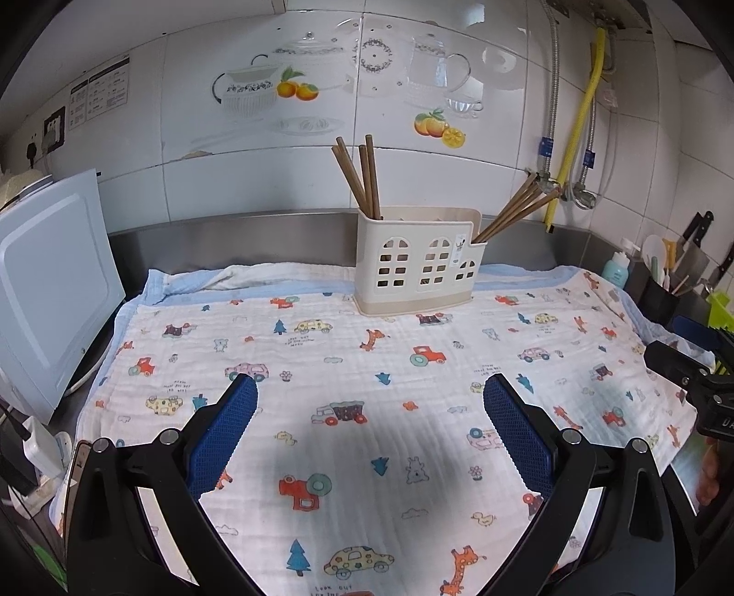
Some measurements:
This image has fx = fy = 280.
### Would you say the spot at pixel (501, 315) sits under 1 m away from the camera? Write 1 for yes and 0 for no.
1

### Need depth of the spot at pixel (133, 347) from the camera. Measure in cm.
28.9 cm

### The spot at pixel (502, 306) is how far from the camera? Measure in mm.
449 mm

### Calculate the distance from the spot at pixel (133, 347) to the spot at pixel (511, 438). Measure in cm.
43.6 cm

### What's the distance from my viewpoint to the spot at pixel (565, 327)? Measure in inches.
15.9 in

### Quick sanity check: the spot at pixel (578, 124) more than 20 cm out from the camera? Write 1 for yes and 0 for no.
1

